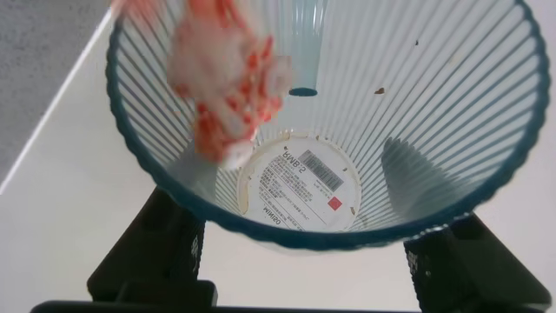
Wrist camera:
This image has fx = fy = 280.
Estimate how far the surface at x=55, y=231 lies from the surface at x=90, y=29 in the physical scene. Roughly 9.6 inches
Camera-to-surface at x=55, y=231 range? Roughly 13.5 inches
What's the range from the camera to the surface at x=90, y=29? Roughly 10.7 inches
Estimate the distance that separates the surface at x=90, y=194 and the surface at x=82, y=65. Roughly 5.7 inches
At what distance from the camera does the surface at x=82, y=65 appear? Roughly 11.7 inches
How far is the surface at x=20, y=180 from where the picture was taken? Roughly 13.4 inches
